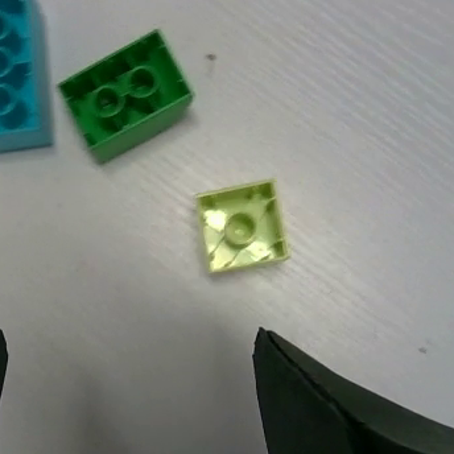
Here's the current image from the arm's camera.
Toward the cyan lego at (1, 25), does the green square lego at (239, 217) need to move up or down in the image? Return JSON.
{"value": "up"}
Does the green square lego at (239, 217) come in narrower than 6 cm? Return JSON.
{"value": true}
So in this shot, is the cyan lego at (1, 25) right or left of the green square lego at (239, 217)? Return JSON.
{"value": "left"}
